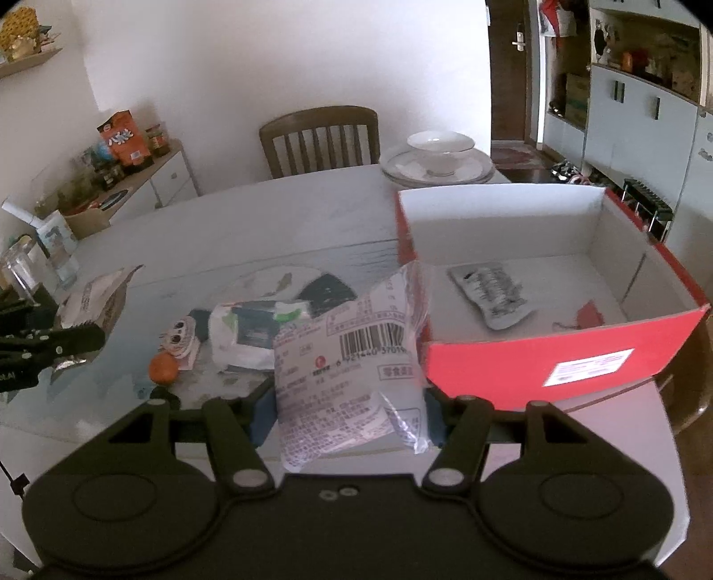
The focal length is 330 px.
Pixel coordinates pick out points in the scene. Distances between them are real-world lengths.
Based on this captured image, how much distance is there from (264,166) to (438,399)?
137.6 cm

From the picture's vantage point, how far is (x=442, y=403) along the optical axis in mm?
101

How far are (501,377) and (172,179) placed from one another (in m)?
1.30

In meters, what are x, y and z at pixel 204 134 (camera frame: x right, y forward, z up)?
(-0.603, 1.143, 0.700)

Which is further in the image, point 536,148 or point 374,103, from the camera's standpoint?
point 536,148

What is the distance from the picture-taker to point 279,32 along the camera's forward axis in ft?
2.89

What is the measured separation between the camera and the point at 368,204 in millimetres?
543

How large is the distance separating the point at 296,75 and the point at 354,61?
0.22 meters

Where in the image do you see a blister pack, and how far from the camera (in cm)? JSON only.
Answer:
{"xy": [490, 290], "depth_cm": 33.8}

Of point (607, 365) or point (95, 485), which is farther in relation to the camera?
point (607, 365)

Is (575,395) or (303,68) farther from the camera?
(303,68)

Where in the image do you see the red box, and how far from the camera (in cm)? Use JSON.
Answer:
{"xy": [557, 357], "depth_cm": 19.8}

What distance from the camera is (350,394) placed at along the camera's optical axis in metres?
0.12

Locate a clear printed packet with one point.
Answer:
(352,370)

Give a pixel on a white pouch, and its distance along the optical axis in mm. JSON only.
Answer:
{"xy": [250, 335], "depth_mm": 322}

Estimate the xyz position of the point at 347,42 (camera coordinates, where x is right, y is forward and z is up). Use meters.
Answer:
(-0.013, 0.930, 0.948)

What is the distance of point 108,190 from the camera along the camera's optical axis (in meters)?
0.95

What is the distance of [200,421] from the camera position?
83 mm

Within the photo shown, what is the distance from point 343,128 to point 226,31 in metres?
0.62

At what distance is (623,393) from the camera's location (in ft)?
0.78

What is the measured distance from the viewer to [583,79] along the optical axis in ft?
5.12
